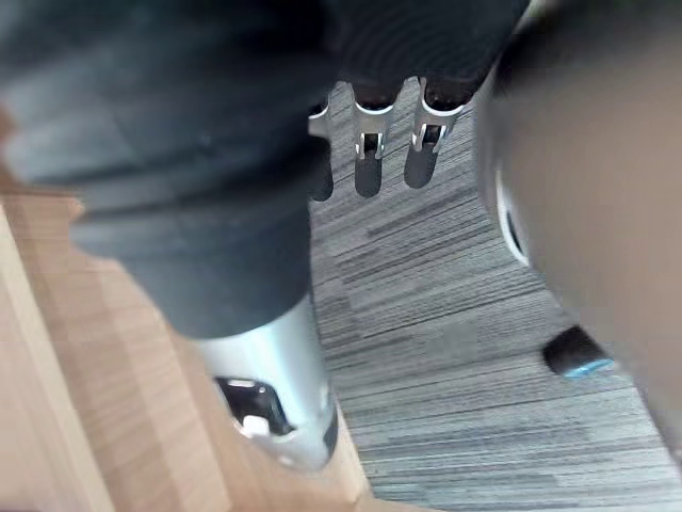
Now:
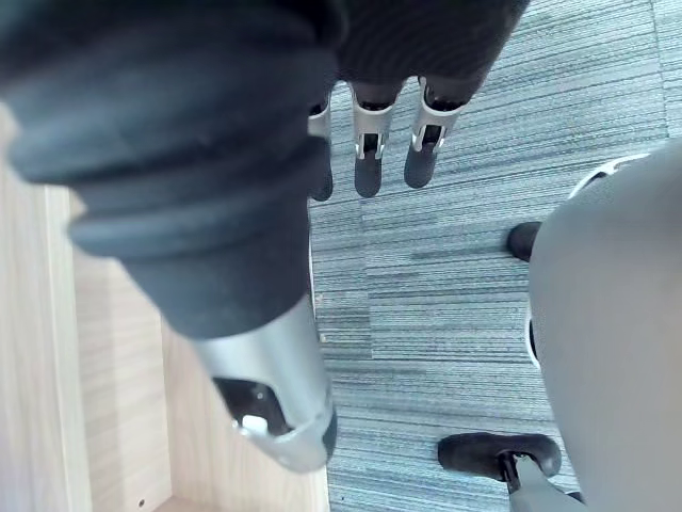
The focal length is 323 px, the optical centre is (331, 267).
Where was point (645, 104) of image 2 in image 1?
hidden
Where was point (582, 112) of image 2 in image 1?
hidden
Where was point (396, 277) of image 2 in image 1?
[361, 258]
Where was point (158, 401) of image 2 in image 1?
[194, 426]
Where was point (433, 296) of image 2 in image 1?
[396, 265]
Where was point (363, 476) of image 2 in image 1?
[388, 446]
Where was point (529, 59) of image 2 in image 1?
hidden
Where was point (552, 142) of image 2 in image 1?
hidden
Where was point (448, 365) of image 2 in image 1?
[428, 324]
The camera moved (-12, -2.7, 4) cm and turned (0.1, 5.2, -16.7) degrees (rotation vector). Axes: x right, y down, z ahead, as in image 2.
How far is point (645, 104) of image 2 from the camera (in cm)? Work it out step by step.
Same point in image 1: hidden, so can't triangulate
Depth by eye ~ 46.7 cm
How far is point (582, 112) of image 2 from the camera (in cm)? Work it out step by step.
Same point in image 1: hidden, so can't triangulate
Depth by eye ~ 49.6 cm
